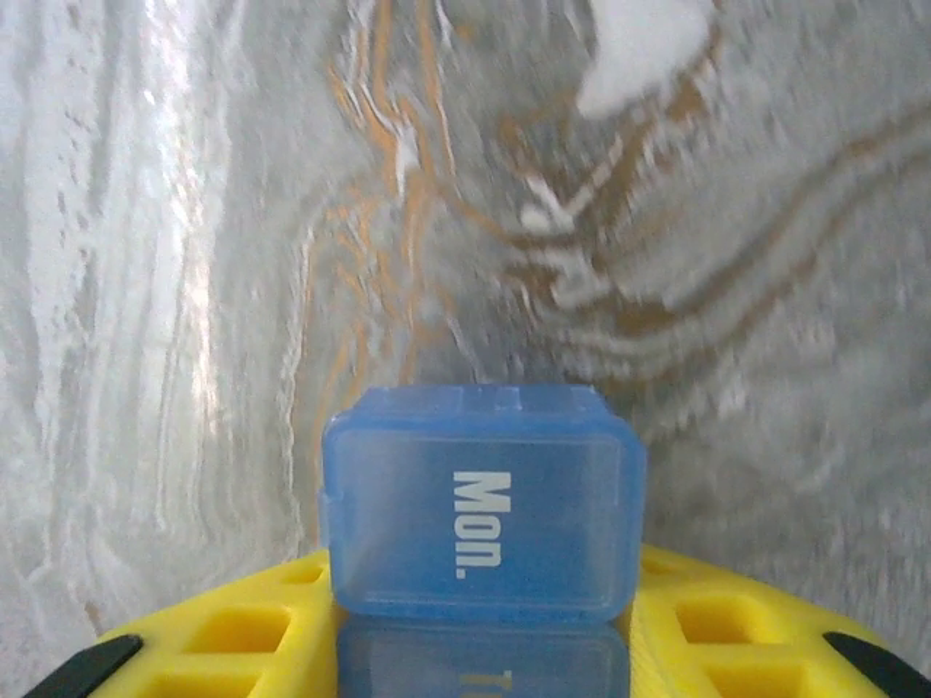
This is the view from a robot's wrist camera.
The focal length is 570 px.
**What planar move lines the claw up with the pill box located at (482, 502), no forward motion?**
0.001 metres to the right, 0.028 metres up.

